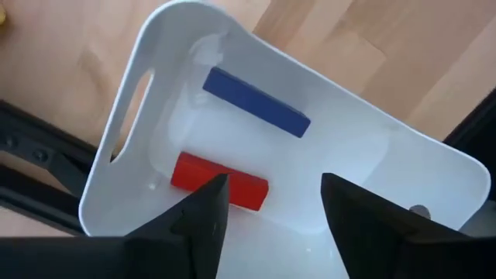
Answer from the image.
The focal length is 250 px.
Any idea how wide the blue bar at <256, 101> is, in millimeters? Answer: About 18 millimeters.
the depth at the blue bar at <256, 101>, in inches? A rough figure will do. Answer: About 7 inches.
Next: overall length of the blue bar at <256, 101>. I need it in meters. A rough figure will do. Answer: About 0.08 meters.
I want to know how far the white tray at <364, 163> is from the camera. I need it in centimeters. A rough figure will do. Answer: About 21 centimeters.
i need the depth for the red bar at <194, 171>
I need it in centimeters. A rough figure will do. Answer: About 19 centimeters.
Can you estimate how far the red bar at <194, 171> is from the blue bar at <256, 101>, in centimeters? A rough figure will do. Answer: About 7 centimeters.
